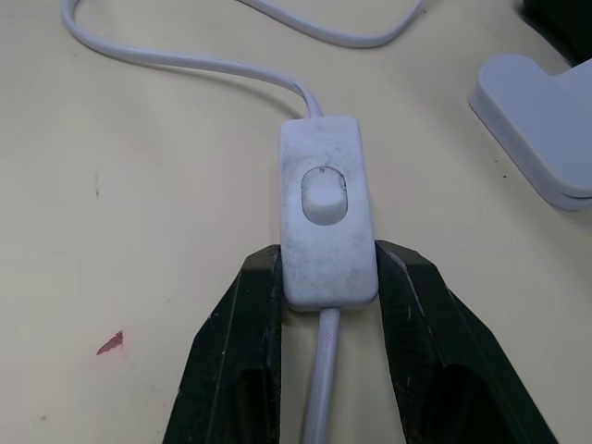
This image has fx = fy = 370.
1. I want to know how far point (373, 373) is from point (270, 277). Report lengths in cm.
4.2
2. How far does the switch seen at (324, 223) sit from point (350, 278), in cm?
1.5
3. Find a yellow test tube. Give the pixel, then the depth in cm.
can't see any yellow test tube
